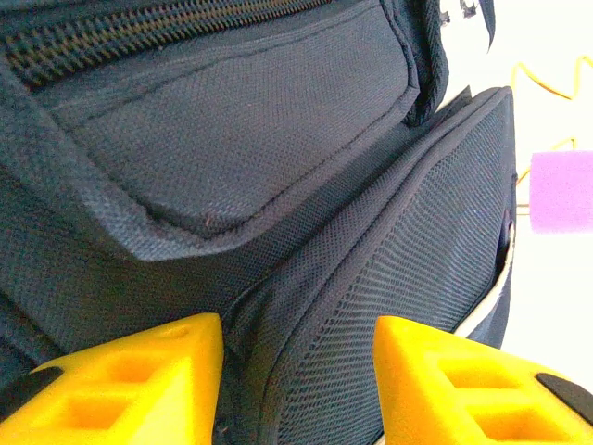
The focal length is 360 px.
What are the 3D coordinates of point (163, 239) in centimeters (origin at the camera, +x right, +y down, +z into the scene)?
(-2.6, 0.4, 7.1)

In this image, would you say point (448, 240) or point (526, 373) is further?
point (448, 240)

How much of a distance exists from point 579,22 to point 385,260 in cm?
45.1

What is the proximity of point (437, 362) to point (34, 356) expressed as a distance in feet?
0.26

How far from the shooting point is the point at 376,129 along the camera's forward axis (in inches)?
4.72

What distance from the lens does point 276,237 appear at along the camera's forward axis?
0.10 metres

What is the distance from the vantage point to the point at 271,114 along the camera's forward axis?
0.09 metres

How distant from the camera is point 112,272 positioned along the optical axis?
7.6 centimetres

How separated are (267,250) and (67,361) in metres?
0.05

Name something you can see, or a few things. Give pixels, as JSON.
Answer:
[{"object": "zipper", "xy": [139, 28]}]

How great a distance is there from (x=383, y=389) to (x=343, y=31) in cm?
10.1

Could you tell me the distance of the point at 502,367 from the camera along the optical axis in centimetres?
6.6

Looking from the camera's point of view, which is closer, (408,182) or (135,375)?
(135,375)

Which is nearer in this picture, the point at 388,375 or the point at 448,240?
the point at 388,375

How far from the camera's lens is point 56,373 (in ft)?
0.21

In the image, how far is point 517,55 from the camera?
0.41 meters

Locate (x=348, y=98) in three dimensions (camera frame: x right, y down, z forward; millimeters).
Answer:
(16, -37, 111)

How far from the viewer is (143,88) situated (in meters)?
0.07
